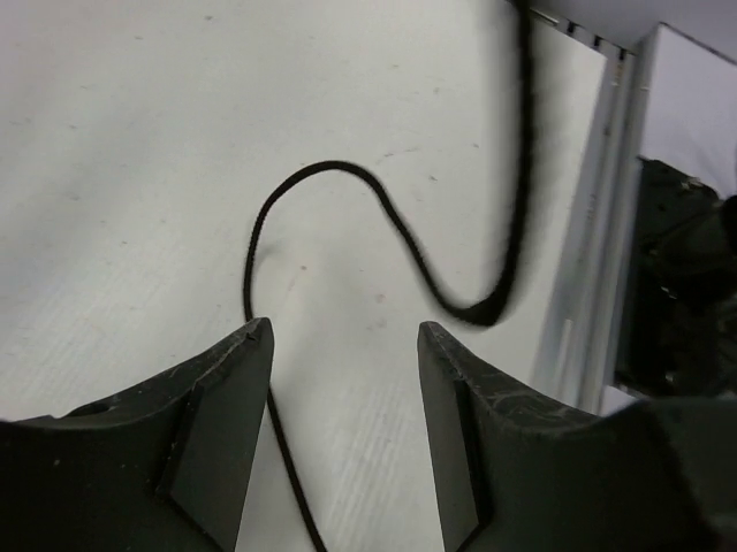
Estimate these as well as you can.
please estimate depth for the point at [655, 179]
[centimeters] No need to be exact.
36 centimeters

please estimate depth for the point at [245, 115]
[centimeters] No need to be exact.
30 centimeters

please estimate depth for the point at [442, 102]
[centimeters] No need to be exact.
35 centimeters

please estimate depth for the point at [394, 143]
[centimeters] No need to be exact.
32 centimeters

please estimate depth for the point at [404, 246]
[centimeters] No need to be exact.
29 centimeters

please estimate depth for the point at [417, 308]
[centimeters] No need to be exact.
27 centimeters

